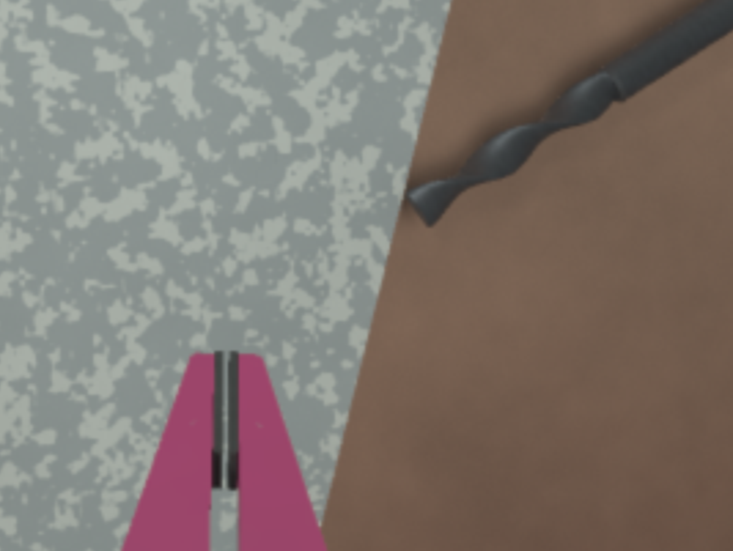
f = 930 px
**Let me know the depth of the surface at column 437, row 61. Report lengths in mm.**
About 248mm from the camera.

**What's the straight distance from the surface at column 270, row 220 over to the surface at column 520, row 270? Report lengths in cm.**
roughly 7.3cm

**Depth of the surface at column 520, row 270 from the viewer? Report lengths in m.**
Looks like 0.271m.

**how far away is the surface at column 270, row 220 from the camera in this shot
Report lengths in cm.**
About 24.3cm from the camera.

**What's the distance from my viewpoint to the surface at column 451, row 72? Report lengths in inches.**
It's 9.9in away.

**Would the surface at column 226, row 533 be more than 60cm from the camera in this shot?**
no

